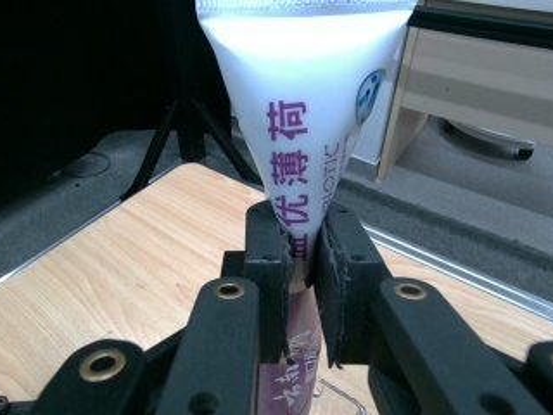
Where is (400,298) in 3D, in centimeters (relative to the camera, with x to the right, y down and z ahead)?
(2.2, 1.6, 6.9)

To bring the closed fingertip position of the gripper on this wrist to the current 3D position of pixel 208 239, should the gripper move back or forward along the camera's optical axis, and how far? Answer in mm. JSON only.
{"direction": "forward", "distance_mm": 344}

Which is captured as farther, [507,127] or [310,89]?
[507,127]

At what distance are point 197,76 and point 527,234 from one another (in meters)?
1.298

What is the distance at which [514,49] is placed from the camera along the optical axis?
1060 millimetres

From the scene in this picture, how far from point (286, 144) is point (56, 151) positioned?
1.590 meters

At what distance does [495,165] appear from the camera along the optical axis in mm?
1607

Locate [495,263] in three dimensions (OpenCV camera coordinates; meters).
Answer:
(0.691, 0.178, 1.207)

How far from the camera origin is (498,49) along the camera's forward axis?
108.0 cm

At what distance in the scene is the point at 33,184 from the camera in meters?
1.394

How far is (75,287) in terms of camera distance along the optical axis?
39.9cm

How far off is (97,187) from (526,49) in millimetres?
1545

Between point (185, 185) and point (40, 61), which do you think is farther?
point (40, 61)

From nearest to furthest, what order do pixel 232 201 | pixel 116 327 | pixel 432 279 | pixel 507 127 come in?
1. pixel 116 327
2. pixel 432 279
3. pixel 232 201
4. pixel 507 127

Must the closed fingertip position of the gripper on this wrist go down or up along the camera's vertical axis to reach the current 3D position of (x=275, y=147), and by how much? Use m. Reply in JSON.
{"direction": "up", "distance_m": 0.019}

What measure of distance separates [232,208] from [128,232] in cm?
13.5

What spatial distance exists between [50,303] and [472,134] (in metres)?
1.729

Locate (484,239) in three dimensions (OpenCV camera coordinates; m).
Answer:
(0.702, 0.108, 1.288)

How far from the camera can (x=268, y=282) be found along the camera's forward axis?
0.251ft

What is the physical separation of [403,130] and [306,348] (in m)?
1.520

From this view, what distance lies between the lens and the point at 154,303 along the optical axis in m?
0.386

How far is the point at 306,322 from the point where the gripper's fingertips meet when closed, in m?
0.027

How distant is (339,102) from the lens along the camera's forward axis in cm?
7.2

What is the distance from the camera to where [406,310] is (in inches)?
2.58

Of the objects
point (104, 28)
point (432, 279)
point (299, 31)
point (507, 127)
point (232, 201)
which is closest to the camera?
point (299, 31)

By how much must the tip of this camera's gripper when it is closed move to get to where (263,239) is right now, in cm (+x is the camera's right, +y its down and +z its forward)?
(-0.8, 0.1, -2.9)
